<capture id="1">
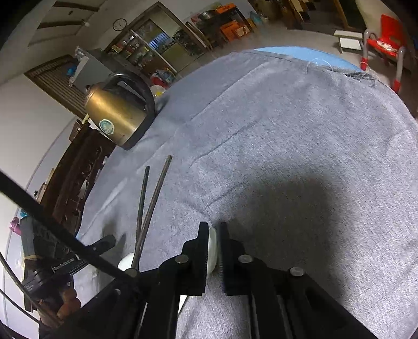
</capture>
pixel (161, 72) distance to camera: 344.8 centimetres
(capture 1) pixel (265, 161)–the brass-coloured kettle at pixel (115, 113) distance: 39.7 centimetres
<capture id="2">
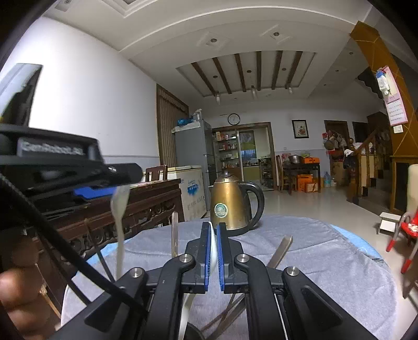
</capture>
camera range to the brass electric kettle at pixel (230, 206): 55.5 centimetres
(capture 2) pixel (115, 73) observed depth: 149.4 centimetres
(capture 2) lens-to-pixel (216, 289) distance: 28.6 centimetres
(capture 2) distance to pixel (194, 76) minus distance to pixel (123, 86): 108.8 centimetres
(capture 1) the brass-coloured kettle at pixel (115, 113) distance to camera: 37.2 centimetres
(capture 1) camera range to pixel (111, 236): 20.6 centimetres
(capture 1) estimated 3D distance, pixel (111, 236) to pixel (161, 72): 420.9 centimetres
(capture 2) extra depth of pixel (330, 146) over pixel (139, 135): 160.9 centimetres
